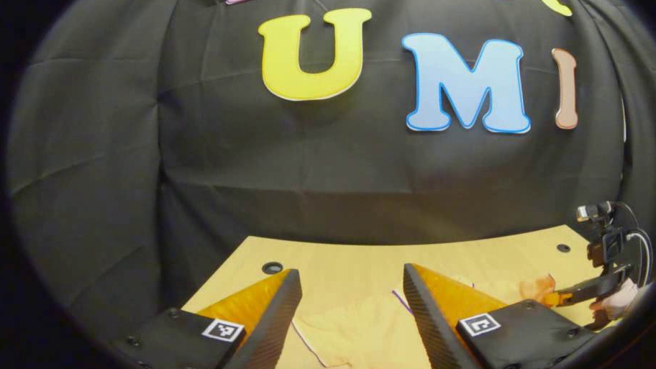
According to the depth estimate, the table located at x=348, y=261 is 58 centimetres from the camera.
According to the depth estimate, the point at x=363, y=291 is 46 centimetres from the camera.
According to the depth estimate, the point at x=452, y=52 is 50 centimetres from the camera.
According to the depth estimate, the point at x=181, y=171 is 75 centimetres from the camera.
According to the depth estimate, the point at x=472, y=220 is 58 centimetres from the camera.
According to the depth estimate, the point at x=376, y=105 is 58 centimetres from the camera.
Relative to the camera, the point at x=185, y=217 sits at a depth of 80 centimetres.
